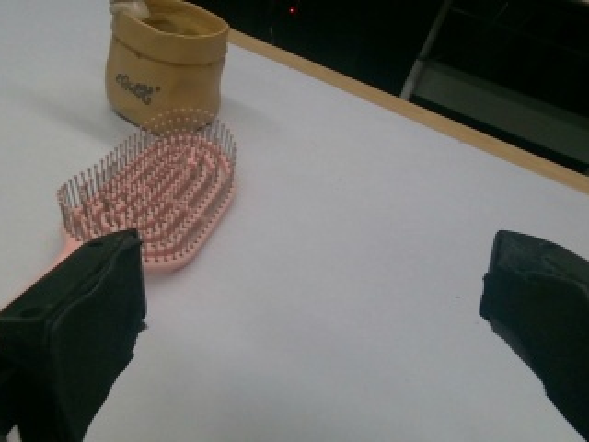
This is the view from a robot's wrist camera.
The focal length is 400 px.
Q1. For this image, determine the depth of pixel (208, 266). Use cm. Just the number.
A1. 21.6

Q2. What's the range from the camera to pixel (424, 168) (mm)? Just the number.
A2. 351

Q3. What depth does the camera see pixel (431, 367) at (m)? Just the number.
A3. 0.202

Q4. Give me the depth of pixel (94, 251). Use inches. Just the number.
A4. 3.1

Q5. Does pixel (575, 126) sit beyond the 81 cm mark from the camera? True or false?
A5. true

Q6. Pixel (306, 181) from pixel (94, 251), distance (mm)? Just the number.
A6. 224

